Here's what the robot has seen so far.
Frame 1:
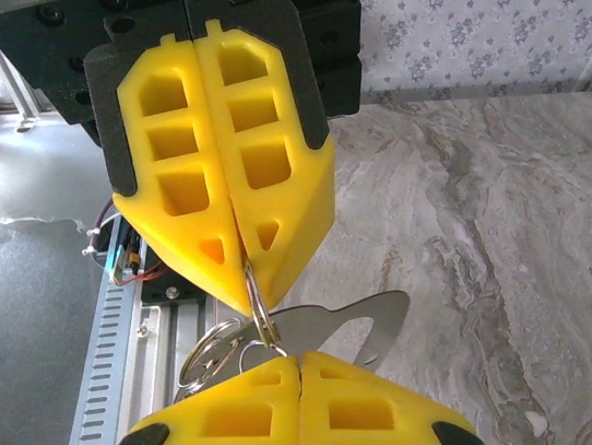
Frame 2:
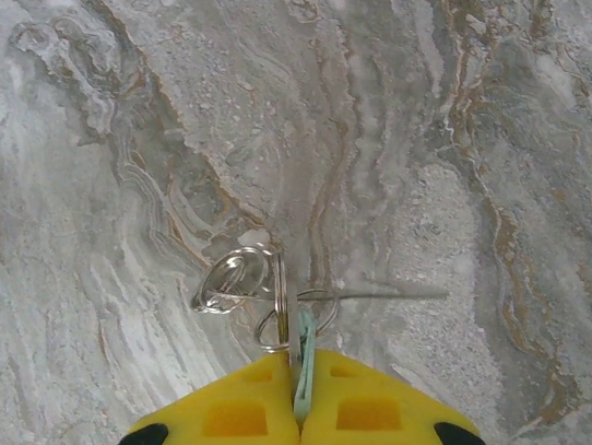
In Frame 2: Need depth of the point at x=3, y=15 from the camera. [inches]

It's 11.4 inches away.

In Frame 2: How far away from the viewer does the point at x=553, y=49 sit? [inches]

Roughly 10.8 inches.

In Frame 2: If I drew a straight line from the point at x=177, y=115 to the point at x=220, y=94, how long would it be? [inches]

I'd say 1.2 inches.

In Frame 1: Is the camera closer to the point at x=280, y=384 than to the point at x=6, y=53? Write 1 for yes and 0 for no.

1

